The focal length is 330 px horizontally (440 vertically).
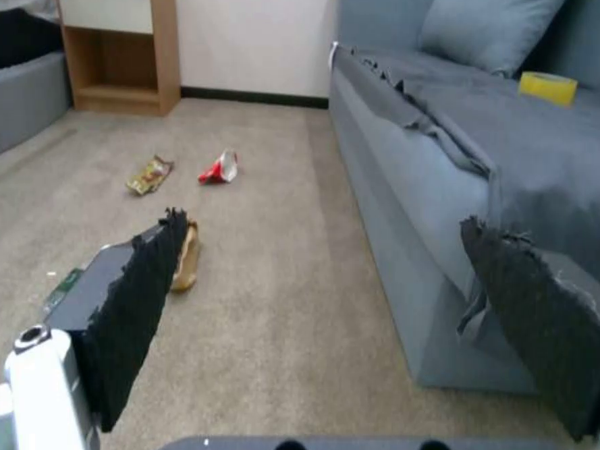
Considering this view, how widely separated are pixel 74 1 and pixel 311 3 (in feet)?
3.467

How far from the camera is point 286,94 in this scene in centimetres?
182.3

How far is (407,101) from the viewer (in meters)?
0.663

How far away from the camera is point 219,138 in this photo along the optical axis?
1.368 meters

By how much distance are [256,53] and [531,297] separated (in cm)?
181.6

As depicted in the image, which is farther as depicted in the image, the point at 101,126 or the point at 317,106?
the point at 317,106

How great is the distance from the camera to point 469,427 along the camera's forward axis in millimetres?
538

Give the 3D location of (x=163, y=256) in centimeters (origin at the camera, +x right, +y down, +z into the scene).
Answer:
(-4.1, 0.7, 9.7)

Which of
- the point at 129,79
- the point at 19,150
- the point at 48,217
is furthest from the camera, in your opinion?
the point at 129,79

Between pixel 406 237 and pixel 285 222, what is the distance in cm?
40.0

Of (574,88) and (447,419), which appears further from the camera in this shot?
(574,88)

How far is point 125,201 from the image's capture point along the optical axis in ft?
3.084

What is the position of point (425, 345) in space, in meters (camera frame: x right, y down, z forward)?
(0.209, 0.151, 0.547)

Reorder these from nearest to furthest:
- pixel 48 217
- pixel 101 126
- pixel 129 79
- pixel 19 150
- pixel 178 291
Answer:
pixel 178 291, pixel 48 217, pixel 19 150, pixel 101 126, pixel 129 79

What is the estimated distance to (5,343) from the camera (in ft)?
1.818

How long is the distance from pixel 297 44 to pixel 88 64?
101.9cm

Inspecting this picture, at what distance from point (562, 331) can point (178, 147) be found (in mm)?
1331

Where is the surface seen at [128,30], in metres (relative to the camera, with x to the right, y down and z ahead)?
(-0.731, -0.622, 1.374)

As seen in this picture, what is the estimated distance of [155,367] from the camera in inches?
21.71

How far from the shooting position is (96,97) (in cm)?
146.7

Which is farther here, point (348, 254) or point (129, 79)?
point (129, 79)

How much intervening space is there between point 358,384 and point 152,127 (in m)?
1.233

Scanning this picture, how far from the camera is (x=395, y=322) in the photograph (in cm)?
67.1
